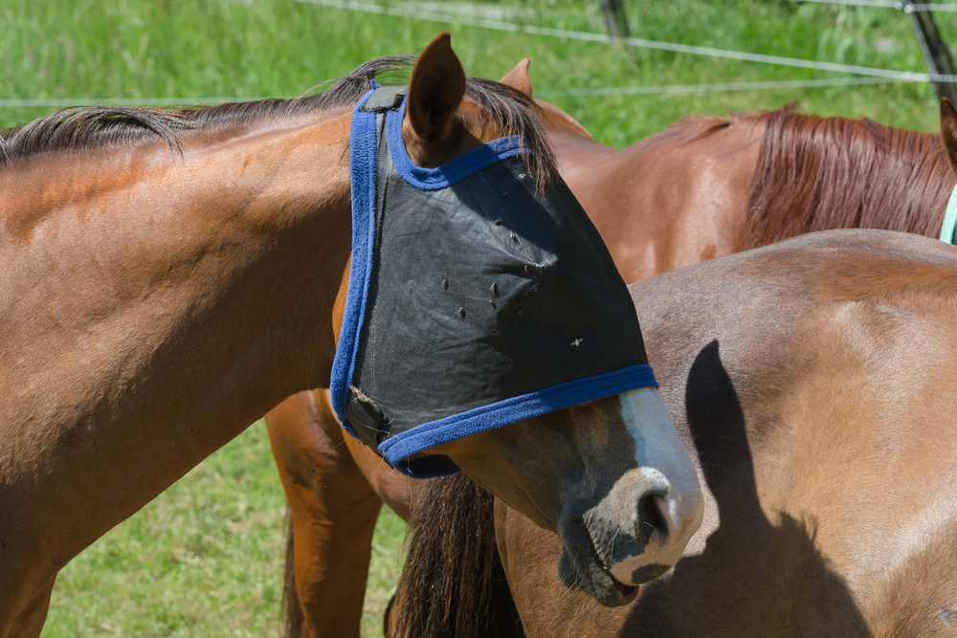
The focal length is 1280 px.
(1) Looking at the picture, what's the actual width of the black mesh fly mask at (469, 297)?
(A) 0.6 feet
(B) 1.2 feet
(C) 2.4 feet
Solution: (B)
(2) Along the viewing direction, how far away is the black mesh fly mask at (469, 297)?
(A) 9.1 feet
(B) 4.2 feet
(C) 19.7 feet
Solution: (B)
